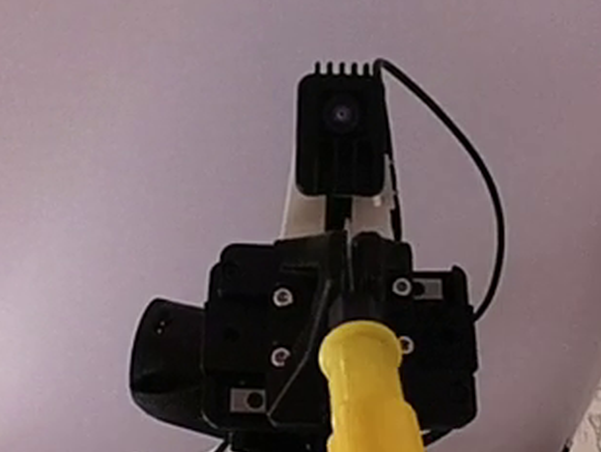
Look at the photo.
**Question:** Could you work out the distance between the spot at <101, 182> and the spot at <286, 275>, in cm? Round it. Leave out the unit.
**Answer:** 54

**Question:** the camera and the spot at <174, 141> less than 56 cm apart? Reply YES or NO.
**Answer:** NO.

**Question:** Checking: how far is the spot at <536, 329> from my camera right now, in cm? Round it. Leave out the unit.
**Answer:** 74

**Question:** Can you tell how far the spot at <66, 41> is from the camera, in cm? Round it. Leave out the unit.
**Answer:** 70

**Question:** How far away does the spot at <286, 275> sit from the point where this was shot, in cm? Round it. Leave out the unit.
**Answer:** 23

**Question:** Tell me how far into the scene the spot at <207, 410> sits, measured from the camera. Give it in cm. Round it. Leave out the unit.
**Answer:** 25

